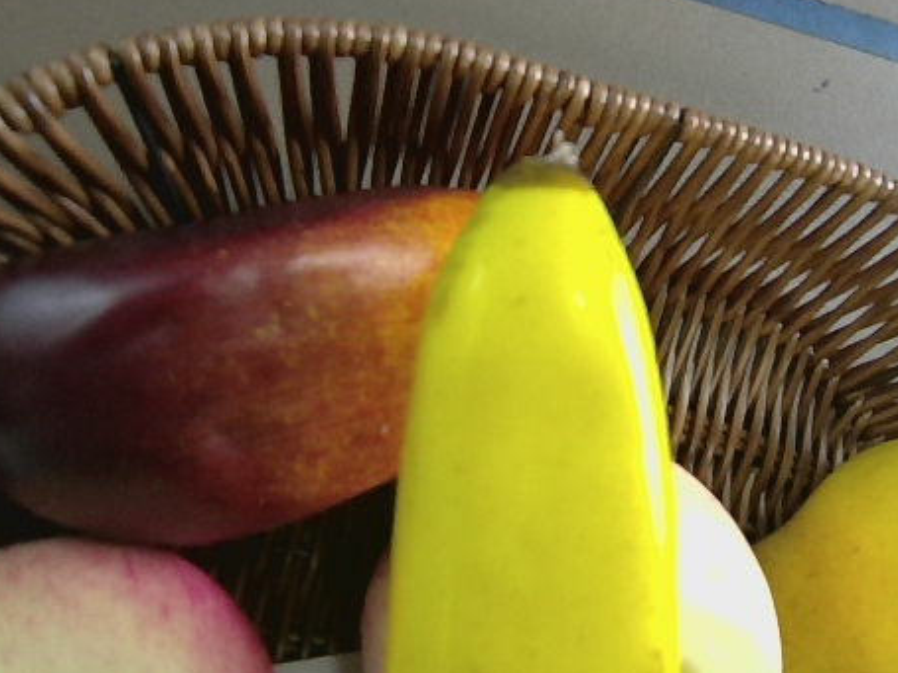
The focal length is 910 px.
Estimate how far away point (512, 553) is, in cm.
10.7
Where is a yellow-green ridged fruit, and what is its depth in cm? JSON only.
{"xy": [535, 585], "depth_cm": 10.6}
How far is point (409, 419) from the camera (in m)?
0.12
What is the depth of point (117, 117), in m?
0.17
